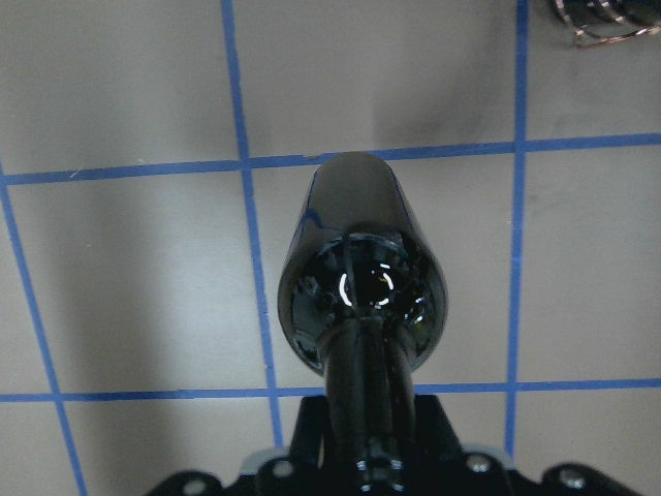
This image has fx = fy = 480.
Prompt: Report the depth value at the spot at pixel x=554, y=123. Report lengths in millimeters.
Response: 409 millimeters

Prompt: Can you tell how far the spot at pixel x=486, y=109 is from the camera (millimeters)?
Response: 409 millimeters

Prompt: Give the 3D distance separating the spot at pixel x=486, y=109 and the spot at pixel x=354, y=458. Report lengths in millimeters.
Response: 361 millimeters

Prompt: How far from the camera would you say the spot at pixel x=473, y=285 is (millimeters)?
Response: 455 millimeters

